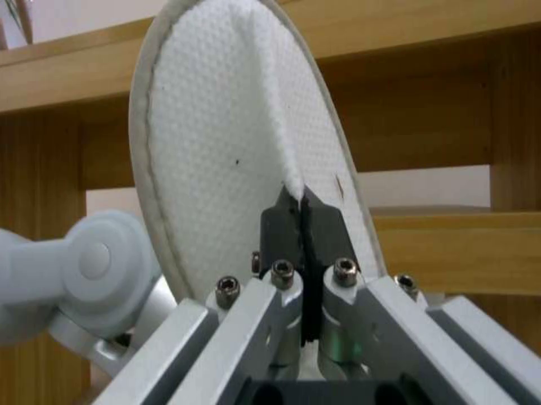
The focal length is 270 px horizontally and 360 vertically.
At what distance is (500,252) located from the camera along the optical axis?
37.4cm

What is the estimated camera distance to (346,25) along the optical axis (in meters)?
0.393

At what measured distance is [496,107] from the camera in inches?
26.49

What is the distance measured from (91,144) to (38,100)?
1.360 feet

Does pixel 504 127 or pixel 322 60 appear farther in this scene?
pixel 504 127

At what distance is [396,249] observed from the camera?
0.398m

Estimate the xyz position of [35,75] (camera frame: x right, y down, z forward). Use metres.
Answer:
(-0.506, -0.204, 0.584)

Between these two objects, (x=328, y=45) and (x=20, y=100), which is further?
(x=20, y=100)

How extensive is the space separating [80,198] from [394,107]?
1.067 m

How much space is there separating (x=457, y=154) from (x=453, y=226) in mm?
430

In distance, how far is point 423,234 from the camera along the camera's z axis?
38.9 centimetres

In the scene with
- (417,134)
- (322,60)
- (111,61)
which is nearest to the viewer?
(322,60)

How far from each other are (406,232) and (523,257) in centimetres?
15.4

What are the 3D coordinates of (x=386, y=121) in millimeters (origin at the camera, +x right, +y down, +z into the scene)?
(314, -164, 740)

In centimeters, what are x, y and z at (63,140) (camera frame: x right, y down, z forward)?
(-70.2, -15.4, 91.9)

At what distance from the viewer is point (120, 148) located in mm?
949

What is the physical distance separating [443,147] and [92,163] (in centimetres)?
112.9

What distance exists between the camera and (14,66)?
593mm

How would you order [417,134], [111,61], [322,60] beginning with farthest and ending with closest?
[417,134], [111,61], [322,60]

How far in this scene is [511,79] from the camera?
24.18 inches

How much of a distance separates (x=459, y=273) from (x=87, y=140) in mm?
1124

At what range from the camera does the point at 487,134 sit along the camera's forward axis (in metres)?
0.701

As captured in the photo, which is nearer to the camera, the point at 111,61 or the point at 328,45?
the point at 328,45
